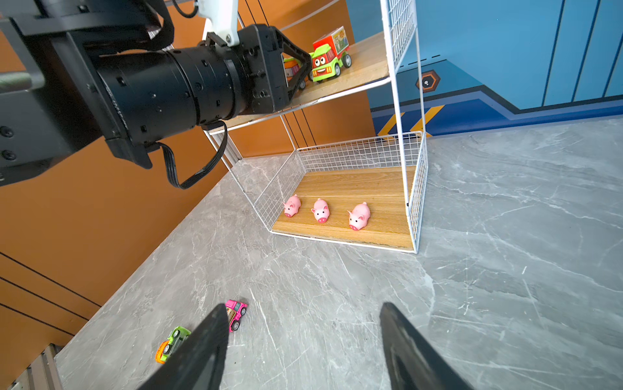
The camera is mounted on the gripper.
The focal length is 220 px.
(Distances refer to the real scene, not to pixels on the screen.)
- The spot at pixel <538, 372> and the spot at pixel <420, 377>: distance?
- ~258 mm
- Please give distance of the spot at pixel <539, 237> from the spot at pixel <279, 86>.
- ~366 mm
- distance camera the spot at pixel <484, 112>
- ~468 mm
